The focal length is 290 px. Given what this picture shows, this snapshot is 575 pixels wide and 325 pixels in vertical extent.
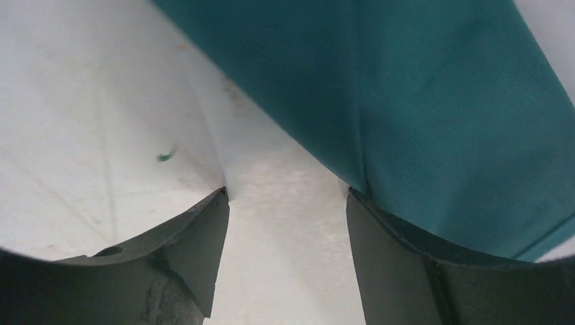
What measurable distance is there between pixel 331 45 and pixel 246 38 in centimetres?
3.3

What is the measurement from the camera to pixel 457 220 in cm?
15.4

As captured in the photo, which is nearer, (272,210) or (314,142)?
(314,142)

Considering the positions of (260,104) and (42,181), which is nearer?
(260,104)

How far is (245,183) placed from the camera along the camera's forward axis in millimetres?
150

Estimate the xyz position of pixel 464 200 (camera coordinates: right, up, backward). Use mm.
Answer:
(89, -19, -149)

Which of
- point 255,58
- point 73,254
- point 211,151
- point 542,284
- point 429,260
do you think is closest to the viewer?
point 542,284

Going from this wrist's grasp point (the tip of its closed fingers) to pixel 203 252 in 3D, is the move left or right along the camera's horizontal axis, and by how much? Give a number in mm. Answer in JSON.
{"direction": "left", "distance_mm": 30}

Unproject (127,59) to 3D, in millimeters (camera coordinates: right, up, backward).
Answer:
(-67, 42, -119)

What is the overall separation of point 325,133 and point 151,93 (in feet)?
0.255

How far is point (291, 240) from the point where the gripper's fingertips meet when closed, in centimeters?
3.6

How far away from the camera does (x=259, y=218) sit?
16.2 cm

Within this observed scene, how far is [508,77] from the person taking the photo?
0.388 ft

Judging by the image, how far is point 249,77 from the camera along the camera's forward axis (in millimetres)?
121

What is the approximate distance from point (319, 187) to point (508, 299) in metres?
0.108

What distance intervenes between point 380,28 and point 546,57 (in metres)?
0.070

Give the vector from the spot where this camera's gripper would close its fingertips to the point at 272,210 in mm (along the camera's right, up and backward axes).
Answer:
(-8, -9, -10)

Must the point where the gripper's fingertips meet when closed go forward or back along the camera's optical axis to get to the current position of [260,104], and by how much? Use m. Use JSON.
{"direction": "back", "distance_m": 0.022}

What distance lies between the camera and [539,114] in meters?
0.125

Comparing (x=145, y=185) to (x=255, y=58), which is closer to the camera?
(x=255, y=58)

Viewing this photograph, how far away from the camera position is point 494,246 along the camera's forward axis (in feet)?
0.526

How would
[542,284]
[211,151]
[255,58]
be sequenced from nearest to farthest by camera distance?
[542,284]
[255,58]
[211,151]

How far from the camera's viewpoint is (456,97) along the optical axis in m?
0.124

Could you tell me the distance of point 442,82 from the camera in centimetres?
12.1

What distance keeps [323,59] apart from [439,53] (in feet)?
0.152

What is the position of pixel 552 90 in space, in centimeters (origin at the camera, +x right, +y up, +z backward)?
(11.0, 3.0, -12.1)

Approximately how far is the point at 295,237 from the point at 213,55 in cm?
10.7
